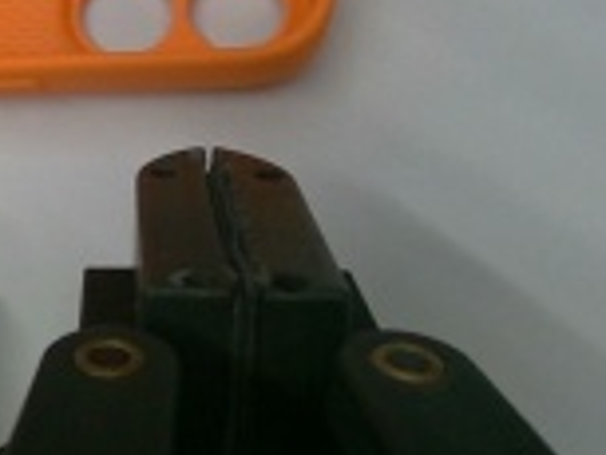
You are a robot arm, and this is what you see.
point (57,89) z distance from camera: 14 cm
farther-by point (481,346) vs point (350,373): 7 cm
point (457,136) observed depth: 15 cm
